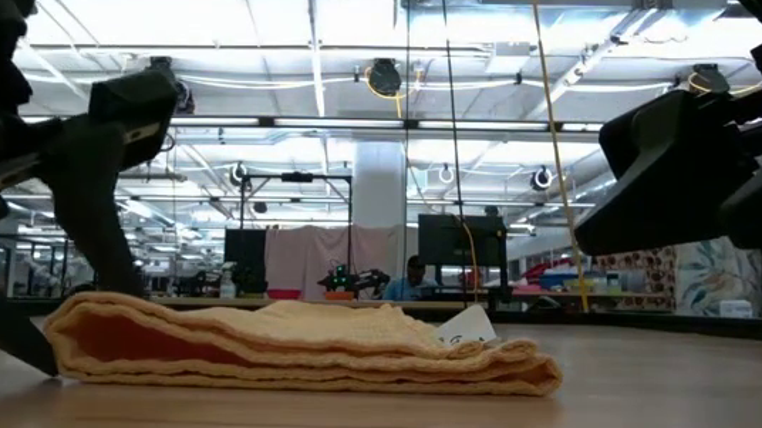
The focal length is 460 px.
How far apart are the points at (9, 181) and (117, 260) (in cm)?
6.0
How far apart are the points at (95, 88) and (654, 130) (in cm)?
23.3
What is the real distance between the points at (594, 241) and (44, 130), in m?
0.220
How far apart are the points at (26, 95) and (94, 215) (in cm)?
5.5
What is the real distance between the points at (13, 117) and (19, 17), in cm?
5.8
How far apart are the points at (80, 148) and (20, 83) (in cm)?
3.3
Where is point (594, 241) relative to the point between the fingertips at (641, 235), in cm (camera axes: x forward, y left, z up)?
2.6, -0.1, -0.1
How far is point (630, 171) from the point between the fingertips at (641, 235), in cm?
5.5
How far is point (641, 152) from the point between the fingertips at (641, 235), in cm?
7.0
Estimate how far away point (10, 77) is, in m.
0.180
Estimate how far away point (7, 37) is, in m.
0.158
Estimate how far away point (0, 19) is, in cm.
14.1
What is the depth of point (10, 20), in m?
0.144
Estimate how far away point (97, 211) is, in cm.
19.0
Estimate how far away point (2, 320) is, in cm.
15.9
